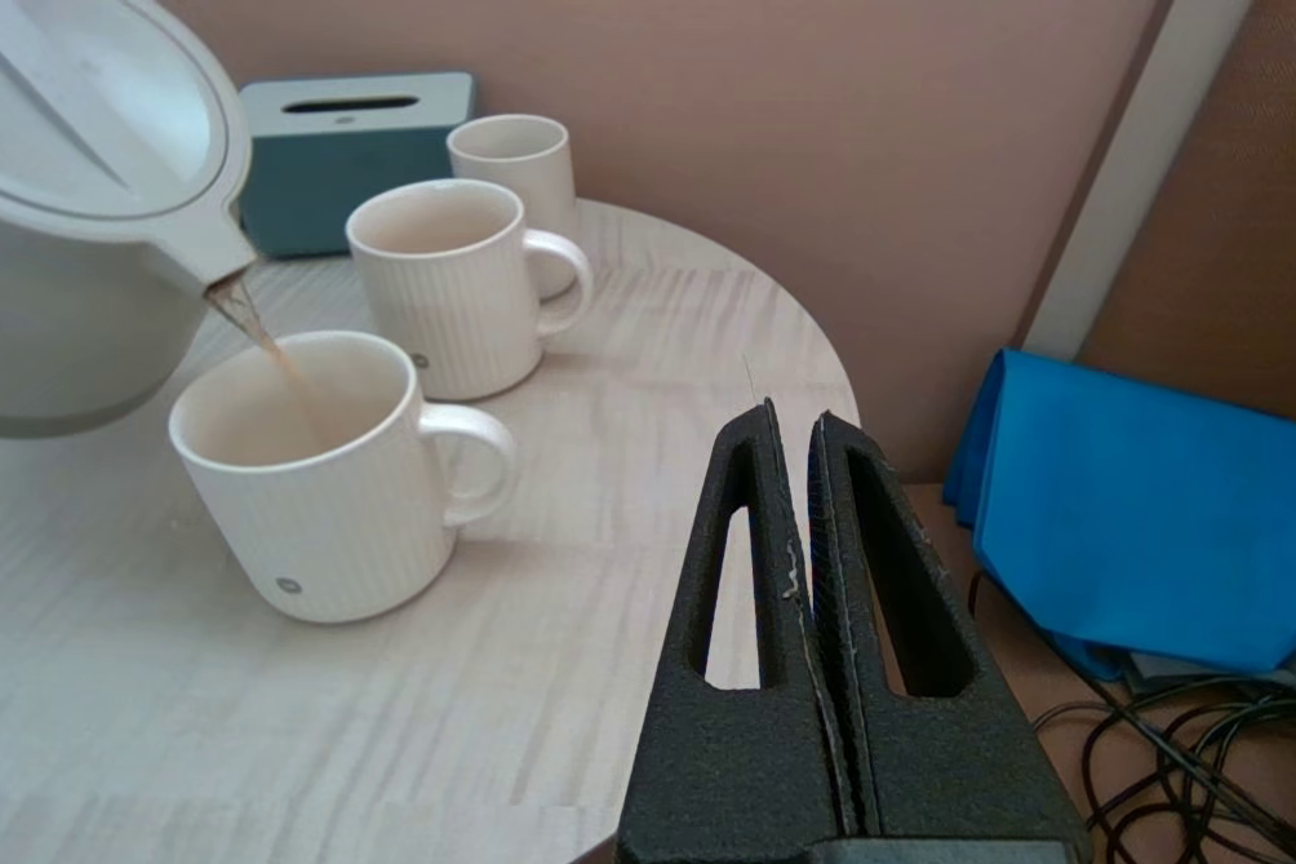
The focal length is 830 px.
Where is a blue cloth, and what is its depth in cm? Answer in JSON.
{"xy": [1132, 488], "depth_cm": 69.8}
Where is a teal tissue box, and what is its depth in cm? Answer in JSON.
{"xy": [347, 131], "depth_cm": 55.3}
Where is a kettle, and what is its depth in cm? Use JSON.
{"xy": [78, 127], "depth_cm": 28.7}
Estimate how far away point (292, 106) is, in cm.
59.1
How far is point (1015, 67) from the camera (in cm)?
65.0
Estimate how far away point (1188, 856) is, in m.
0.59
